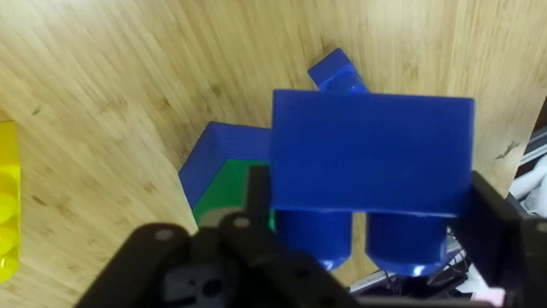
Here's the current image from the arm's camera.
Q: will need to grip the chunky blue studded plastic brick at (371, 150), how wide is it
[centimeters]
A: 3.6
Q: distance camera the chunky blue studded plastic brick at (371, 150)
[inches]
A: 5.8
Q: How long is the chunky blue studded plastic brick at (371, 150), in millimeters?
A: 61
